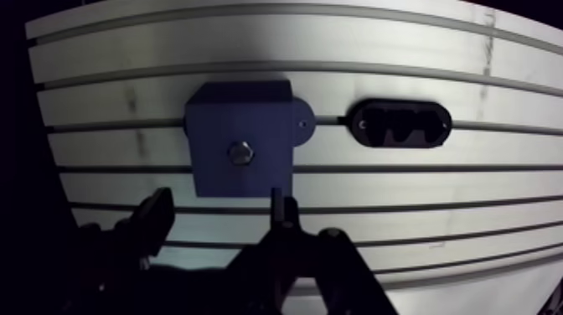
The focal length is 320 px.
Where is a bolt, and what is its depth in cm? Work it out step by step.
Pixel: (241, 152)
Edge pixels: (228, 153), (254, 153)
Span in pixels = 254 − 228 = 26 px
Real span ≈ 1.8 cm
Depth = focal length × real span / span in pixels = 320 × 1.8 / 26 = 22.2 cm
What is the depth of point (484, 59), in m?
0.254
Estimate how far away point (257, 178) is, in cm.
23.5
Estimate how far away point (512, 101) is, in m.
0.272
